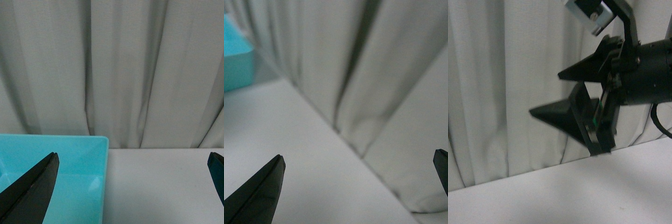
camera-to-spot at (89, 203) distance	349 millimetres.
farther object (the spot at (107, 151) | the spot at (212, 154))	The spot at (107, 151).
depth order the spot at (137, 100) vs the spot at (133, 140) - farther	The spot at (133, 140).
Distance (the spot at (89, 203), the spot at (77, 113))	182 millimetres.
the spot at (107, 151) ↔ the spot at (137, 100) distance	135 millimetres.
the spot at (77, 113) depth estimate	405 millimetres.
